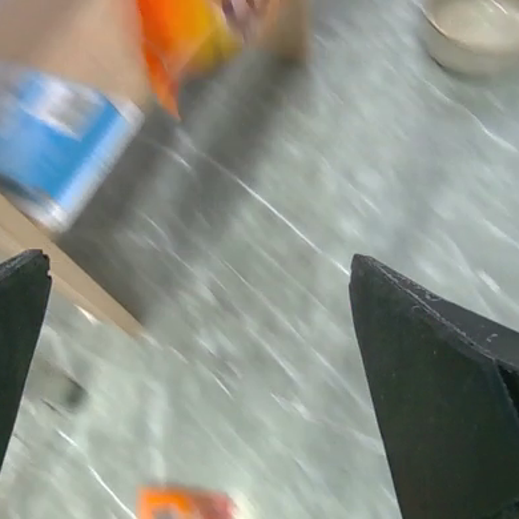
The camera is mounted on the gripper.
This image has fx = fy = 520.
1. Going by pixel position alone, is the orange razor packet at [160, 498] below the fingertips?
Yes.
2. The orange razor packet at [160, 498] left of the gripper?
Yes.
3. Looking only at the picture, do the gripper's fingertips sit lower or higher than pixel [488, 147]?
Lower.
